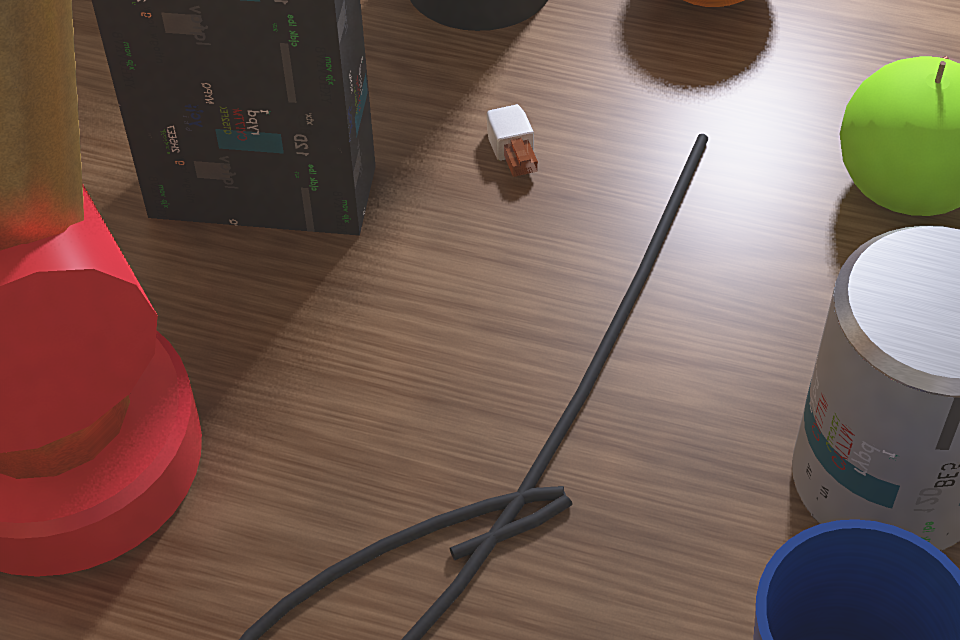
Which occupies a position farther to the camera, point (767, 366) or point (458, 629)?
point (767, 366)

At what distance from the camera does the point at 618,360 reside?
0.65m

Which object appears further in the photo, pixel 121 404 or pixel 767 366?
pixel 767 366

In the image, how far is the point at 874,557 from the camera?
0.48 meters

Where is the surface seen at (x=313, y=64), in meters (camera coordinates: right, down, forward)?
(-0.065, -0.100, 0.622)

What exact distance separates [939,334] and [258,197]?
0.996 feet

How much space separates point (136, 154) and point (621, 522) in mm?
259

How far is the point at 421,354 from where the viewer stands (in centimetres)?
65.7

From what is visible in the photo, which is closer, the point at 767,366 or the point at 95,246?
the point at 95,246

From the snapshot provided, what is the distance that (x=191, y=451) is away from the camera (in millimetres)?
607

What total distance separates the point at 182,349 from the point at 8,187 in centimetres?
19.4

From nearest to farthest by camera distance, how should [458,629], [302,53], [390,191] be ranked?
1. [458,629]
2. [302,53]
3. [390,191]

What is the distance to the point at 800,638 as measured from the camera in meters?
0.52

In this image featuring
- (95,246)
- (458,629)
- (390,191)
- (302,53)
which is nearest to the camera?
(95,246)

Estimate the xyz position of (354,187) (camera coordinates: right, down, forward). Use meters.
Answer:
(-0.053, -0.056, 0.674)

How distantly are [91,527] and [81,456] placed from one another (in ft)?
0.09

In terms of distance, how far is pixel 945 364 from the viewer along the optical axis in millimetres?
512

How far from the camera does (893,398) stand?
1.709 ft

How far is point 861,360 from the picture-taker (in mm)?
522

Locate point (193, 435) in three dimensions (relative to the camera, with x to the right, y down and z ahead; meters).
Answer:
(-0.110, 0.044, 0.608)

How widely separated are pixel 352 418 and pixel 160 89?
155 millimetres

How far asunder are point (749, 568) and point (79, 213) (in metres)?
0.28

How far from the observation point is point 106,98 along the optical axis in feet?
2.48
